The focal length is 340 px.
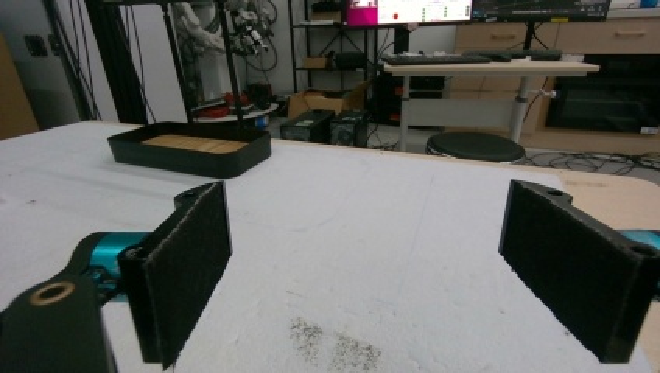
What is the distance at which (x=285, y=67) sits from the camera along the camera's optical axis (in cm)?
325.8

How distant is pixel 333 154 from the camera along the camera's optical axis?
43.6 centimetres

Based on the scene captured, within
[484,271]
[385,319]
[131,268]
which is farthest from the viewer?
[484,271]

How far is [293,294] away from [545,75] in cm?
143.8

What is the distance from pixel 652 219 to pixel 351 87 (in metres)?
2.86

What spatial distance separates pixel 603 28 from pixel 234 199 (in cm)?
257.3

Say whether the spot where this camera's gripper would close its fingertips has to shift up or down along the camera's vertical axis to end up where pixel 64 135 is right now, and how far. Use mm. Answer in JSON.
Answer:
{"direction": "up", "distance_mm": 90}

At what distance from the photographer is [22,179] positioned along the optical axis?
1.288 feet

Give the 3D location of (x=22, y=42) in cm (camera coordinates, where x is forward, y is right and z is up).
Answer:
(179.6, -163.6, 76.5)

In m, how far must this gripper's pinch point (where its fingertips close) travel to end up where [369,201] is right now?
0.21

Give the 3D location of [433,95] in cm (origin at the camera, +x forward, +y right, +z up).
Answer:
(257.5, 79.2, 69.1)

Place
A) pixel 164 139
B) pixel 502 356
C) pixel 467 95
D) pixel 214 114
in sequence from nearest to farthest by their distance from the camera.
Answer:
pixel 502 356, pixel 164 139, pixel 467 95, pixel 214 114

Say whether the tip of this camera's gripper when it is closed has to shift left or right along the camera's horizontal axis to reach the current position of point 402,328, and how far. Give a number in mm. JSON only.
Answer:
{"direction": "right", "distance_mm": 31}

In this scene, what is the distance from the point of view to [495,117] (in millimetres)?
1780

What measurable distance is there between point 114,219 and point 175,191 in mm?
63

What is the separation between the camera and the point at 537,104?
2.25m

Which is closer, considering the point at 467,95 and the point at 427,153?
the point at 427,153

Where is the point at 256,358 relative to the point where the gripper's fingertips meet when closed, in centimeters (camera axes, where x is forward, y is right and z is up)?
(5.7, -4.6, -8.0)

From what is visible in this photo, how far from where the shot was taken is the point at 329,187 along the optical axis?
34.7 cm

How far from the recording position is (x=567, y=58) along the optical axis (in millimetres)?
1410

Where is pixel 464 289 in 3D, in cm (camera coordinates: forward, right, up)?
(20.8, 8.3, -6.4)

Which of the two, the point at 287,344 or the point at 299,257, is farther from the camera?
the point at 299,257

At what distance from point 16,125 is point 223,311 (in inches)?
85.11

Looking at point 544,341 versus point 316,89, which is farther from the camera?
point 316,89

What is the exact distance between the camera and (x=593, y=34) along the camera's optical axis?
6.619ft

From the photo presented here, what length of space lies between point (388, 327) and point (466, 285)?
6.2 centimetres

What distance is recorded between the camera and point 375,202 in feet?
1.03
